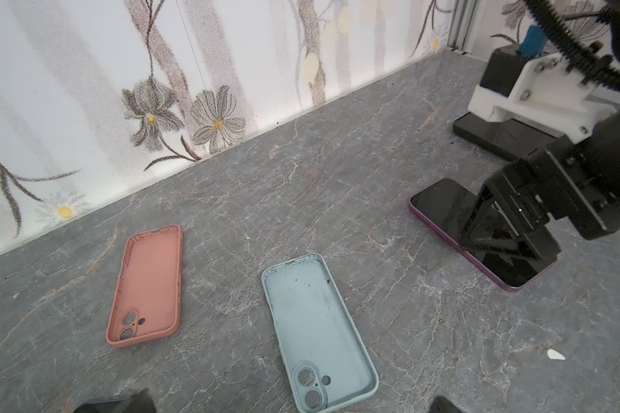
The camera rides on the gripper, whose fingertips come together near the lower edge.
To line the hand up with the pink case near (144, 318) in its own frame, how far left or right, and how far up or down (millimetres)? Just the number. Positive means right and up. (-157, -118)
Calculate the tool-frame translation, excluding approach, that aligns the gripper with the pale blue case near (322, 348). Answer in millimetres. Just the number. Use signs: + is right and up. (35, -113)
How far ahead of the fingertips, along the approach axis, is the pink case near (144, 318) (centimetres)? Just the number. 18.4
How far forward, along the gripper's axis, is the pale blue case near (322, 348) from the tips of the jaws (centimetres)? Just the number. 13.6
